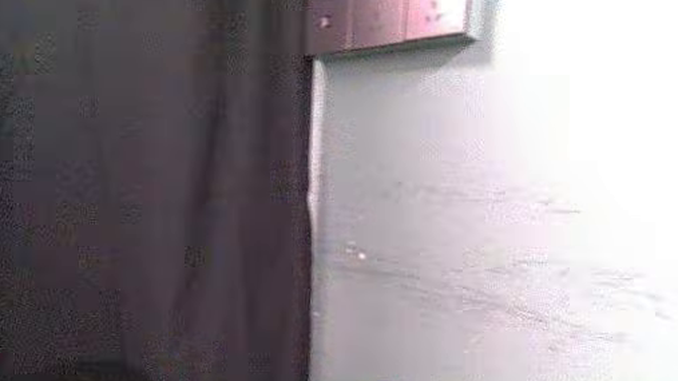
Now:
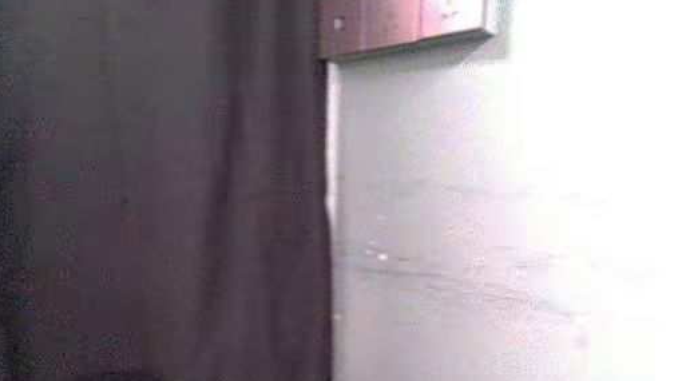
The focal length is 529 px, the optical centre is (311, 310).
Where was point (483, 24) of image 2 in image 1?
[466, 30]
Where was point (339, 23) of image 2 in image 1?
[325, 21]
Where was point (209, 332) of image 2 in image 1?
[185, 327]
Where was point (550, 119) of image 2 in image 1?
[530, 123]
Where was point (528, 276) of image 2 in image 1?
[505, 279]
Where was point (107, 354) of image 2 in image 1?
[80, 346]
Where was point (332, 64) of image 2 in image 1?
[318, 62]
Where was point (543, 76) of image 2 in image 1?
[525, 81]
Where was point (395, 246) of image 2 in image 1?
[374, 246]
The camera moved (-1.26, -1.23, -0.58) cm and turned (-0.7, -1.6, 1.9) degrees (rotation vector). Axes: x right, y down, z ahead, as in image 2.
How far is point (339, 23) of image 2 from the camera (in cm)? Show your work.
Same point in image 1: (325, 21)
Lens distortion: small
Corrected for the turn = (325, 21) rotated by (0.7, 1.6, -1.9) degrees = (330, 12)
Shift in y = 12 − 23 = -11 px
Pixels from centre = 12 − 310 = -298 px
Depth = (focal length × move down − pixels from centre × move ahead) ÷ shift = (529 × (-1.23) − (-298) × (-0.58)) ÷ (-11) = (-650.67 − 172.84) ÷ (-11) = -823.51 ÷ (-11) = 74.9 cm
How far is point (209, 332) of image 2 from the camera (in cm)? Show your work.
Same point in image 1: (185, 327)
Lens distortion: small
Corrected for the turn = (185, 327) rotated by (0.7, 1.6, -1.9) degrees = (201, 324)
Shift in x = 201 − 209 = -8 px, too small to triangulate
Depth ≈ 86.3 cm
